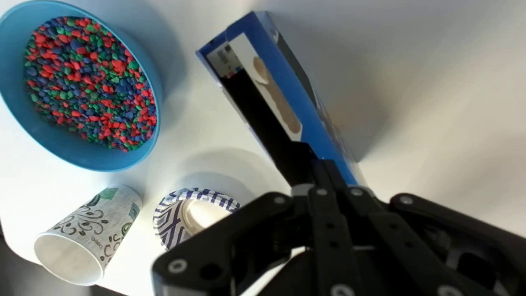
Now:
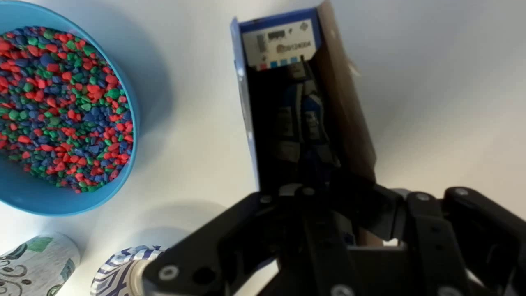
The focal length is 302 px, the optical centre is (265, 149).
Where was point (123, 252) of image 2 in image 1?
[171, 195]
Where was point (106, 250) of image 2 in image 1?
[159, 193]
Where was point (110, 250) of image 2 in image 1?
[162, 193]
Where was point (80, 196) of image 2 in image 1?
[128, 154]
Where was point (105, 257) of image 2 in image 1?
[159, 199]
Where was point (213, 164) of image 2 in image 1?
[230, 114]
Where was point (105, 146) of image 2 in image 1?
[137, 111]
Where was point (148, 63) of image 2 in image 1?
[157, 31]
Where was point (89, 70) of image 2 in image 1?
[110, 48]
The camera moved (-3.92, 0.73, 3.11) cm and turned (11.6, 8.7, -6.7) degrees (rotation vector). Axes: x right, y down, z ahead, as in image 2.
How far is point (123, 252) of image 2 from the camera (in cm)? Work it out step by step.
In image 1: (171, 195)
Lens distortion: small
Without the rotation = (171, 195) rotated by (-11.6, -8.7, 6.7) degrees = (102, 250)
Disparity in x = 102 - 123 = -21 px
Pixels from centre = 102 - 265 = -163 px
Depth = (focal length · move right - pixels from centre · move ahead) / disparity = (302 · (-3.92) - (-163) · 3.11) / (-21) = (-1183.84 - (-506.93)) / (-21) = -676.91 / (-21) = 32.2 cm
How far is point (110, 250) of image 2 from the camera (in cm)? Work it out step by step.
In image 1: (162, 193)
Lens distortion: small
Without the rotation = (162, 193) rotated by (-11.6, -8.7, 6.7) degrees = (92, 247)
Disparity in x = 92 - 110 = -18 px
Pixels from centre = 92 - 265 = -173 px
Depth = (focal length · move right - pixels from centre · move ahead) / disparity = (302 · (-3.92) - (-173) · 3.11) / (-18) = (-1183.84 - (-538.03)) / (-18) = -645.81 / (-18) = 35.9 cm
